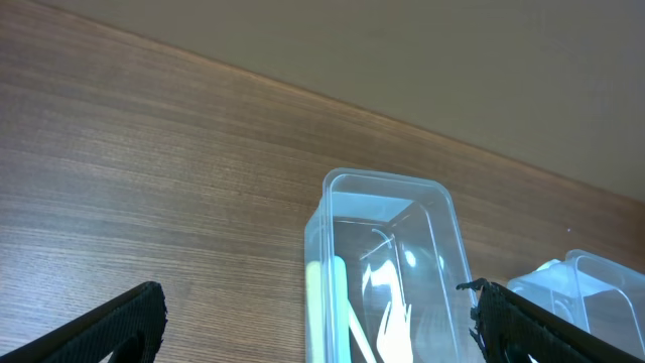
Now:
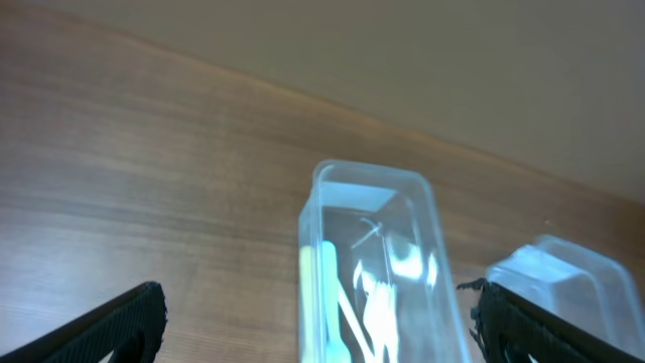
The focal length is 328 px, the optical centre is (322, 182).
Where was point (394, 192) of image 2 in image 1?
[411, 201]
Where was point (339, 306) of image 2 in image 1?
[349, 327]
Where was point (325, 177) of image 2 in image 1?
[336, 187]
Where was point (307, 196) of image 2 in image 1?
[316, 205]
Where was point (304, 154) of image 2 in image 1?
[310, 158]
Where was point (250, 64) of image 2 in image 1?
[252, 59]
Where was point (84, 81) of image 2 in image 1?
[69, 78]
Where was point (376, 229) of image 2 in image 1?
[388, 241]
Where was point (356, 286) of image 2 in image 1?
[366, 305]
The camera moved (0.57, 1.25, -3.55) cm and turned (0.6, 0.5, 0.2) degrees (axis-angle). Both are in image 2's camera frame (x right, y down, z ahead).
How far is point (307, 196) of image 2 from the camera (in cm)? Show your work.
Same point in image 1: (316, 205)
Lens distortion: small
Without the rotation = (316, 205) rotated by (-0.6, -0.5, -0.2) degrees = (313, 208)
Disparity in y = 208 - 196 = 12 px
Pixels from centre = 208 - 182 = 26 px
Depth = (focal length * move down - pixels from centre * move ahead) / disparity = (328 * 1.25 - 26 * (-3.55)) / 12 = (410 - (-92.3)) / 12 = 502.3 / 12 = 41.9 cm
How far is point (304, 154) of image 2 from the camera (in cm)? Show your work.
Same point in image 1: (310, 158)
Lens distortion: small
Without the rotation = (310, 158) rotated by (-0.6, -0.5, -0.2) degrees = (307, 161)
Disparity in y = 161 - 154 = 7 px, too small to triangulate
Depth by eye ≈ 44.6 cm
